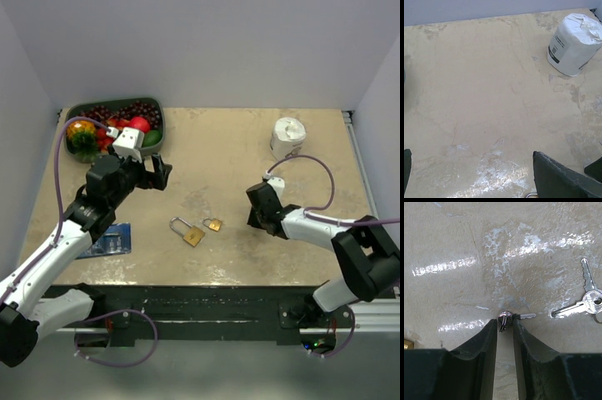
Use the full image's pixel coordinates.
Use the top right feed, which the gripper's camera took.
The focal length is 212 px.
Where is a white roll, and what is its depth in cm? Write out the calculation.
Pixel: (575, 44)
Opposite edges: (557, 28), (592, 58)
Size in pixels = √((592 - 557)² + (58 - 28)²) = 46 px
True size ≈ 11.1 cm
Depth = focal length × true size / size in pixels = 212 × 11.1 / 46 = 51.2 cm
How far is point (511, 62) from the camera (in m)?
0.549
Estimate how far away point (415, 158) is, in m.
0.387
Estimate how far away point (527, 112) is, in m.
0.484
